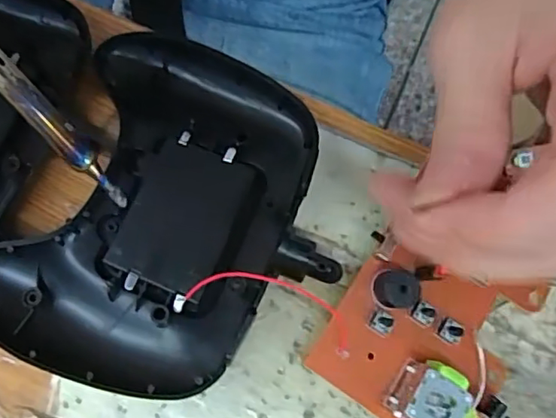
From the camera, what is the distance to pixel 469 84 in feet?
0.506

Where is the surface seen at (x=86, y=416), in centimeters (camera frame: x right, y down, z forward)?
(-6.3, 6.6, 17.5)

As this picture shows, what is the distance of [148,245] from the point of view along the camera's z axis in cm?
18.3

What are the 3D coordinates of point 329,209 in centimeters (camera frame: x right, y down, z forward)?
(1.6, 0.0, 20.9)

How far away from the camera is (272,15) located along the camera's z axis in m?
0.358

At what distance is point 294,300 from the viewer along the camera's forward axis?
19.6 cm

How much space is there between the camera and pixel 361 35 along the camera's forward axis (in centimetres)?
40.5

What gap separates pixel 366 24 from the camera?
40.8cm

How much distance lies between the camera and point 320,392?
18.8 cm

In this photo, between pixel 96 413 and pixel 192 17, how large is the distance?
0.251m

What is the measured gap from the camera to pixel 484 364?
0.190 metres

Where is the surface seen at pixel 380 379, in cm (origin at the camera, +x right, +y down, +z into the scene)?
(3.0, 5.3, 18.5)

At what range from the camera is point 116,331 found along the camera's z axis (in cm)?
18.2
